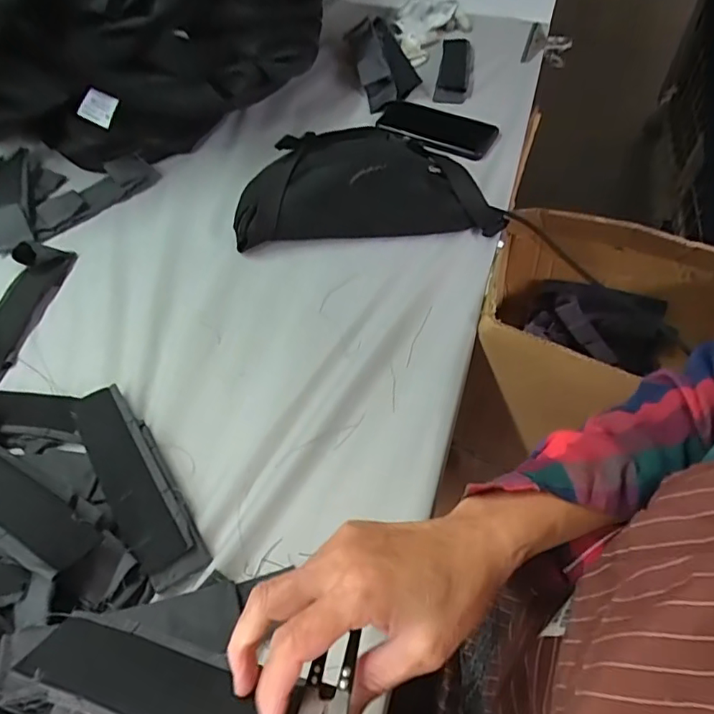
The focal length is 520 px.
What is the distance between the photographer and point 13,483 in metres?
0.402

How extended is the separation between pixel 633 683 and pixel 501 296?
967 millimetres

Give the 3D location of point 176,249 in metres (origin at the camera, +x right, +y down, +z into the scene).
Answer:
(-0.217, -0.129, 0.630)

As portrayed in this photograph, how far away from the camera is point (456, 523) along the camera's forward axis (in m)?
0.291

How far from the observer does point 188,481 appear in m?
0.456

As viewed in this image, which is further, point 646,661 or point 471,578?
point 471,578

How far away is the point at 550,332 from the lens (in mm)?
1025

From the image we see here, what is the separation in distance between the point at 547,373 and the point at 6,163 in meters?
0.748

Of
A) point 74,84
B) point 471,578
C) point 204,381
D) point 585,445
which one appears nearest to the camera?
point 471,578

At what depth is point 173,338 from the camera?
554 millimetres

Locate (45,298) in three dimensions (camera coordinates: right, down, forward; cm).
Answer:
(-34.8, -6.5, 58.7)

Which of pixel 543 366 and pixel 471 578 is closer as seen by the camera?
pixel 471 578

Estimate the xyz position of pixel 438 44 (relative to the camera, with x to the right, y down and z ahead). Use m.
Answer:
(0.128, -0.487, 0.817)

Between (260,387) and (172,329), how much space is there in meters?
0.129

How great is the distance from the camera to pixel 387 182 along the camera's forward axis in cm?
60.4

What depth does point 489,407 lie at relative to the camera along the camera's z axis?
0.658 meters

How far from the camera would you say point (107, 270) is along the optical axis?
62.0cm

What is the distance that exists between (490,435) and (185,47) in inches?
22.91

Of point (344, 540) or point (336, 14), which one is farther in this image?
point (336, 14)

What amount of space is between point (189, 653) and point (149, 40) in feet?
1.975

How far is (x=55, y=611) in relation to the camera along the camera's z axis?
0.358m

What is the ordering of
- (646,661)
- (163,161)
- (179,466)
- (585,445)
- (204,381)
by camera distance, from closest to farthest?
(646,661), (585,445), (179,466), (204,381), (163,161)

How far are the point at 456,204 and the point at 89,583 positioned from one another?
1.655ft
